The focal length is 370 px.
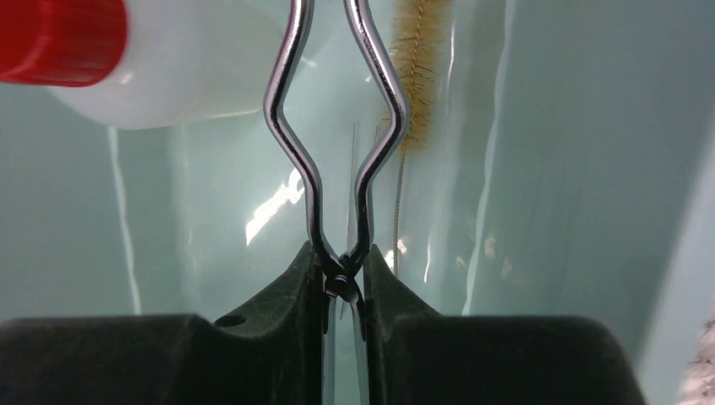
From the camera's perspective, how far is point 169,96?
0.369 ft

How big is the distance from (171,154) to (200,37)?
0.127 meters

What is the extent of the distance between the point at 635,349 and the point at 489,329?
11.08 inches

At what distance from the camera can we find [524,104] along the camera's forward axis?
199 mm

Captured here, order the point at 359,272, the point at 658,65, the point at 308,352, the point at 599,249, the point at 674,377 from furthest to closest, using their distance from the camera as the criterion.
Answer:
the point at 674,377 → the point at 599,249 → the point at 658,65 → the point at 359,272 → the point at 308,352

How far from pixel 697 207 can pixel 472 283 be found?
5.37 inches

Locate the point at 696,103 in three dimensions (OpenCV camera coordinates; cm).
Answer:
(18.2, -5.5, 19.5)

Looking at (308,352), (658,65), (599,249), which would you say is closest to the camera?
(308,352)

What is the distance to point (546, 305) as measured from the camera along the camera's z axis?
0.768 feet

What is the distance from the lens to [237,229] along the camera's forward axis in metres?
0.227

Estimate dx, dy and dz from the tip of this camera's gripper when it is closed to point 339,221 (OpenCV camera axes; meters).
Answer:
(-0.007, -0.009, 0.072)

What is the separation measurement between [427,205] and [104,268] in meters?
0.216

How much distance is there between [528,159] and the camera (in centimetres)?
20.8

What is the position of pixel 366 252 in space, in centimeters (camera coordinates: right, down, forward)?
(0.2, 1.7, 12.9)

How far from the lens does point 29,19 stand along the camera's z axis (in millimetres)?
72

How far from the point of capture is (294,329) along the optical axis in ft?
0.223

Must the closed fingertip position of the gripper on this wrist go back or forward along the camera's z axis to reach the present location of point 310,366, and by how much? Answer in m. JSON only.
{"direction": "back", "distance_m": 0.065}

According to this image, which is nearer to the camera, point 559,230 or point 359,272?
point 359,272

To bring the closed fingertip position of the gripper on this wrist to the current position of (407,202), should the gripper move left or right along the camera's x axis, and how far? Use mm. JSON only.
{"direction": "right", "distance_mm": 33}

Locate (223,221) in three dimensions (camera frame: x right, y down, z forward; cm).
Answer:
(-8.4, 1.0, 22.6)

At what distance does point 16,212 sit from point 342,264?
0.242 m

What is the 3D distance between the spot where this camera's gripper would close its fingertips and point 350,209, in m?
0.070

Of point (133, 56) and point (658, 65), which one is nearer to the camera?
point (133, 56)

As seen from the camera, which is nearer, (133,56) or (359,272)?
(133,56)

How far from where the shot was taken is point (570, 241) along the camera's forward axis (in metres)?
0.221

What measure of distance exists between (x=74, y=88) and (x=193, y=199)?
0.129 m

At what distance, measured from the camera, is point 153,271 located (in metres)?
0.242
